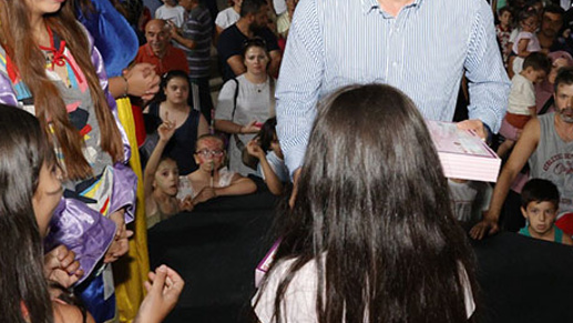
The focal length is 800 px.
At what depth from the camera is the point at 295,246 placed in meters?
2.10

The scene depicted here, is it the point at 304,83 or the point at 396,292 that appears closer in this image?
the point at 396,292

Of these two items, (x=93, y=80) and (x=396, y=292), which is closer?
(x=396, y=292)

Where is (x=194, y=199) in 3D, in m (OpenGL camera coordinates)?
(-0.53, -0.21, -4.87)

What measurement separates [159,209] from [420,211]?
3470mm

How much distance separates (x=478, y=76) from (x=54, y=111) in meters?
1.54

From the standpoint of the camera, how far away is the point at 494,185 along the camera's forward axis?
173 inches

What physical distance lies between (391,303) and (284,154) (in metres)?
1.16

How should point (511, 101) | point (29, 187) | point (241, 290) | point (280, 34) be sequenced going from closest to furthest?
point (29, 187) < point (241, 290) < point (511, 101) < point (280, 34)

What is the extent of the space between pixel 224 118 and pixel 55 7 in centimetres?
371

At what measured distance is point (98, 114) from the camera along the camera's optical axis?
2933 millimetres

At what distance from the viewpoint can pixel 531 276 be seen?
3.61 metres

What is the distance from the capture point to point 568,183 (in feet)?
16.0

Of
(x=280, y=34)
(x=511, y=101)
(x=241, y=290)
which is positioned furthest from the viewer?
(x=280, y=34)

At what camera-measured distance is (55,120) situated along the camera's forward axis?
2.70 meters

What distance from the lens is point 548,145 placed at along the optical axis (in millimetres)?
4927

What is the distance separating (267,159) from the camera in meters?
4.26

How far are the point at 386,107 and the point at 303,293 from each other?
0.49 metres

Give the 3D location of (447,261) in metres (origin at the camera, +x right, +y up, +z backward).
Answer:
(0.41, -0.25, -2.01)

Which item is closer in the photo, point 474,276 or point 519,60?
point 474,276

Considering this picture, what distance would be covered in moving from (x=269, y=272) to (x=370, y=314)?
0.91 ft

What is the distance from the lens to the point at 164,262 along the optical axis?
3.91 meters

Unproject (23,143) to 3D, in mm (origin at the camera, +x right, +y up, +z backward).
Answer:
(-574, 44, -1871)
